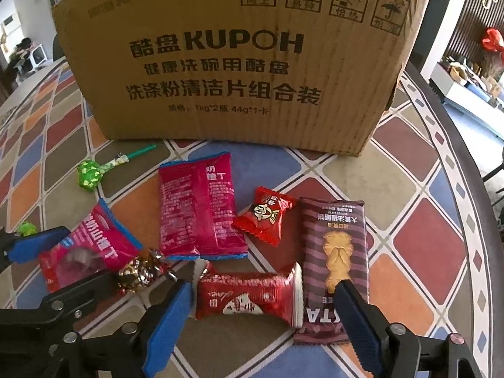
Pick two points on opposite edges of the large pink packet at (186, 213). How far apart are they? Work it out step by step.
Physical span ≈ 4.8 cm
Edge pixels: (160, 218), (235, 204)
Span in the image = sqrt((235 - 160)^2 + (218 - 204)^2) = 76 px
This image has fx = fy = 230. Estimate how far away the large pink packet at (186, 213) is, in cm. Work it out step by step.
Depth = focal length * physical span / span in the image = 230 * 4.8 / 76 = 14.5 cm
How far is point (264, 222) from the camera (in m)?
0.130
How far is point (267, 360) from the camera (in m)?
0.111
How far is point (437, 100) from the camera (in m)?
0.245
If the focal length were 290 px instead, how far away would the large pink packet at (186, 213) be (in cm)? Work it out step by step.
Depth = focal length * physical span / span in the image = 290 * 4.8 / 76 = 18.3 cm
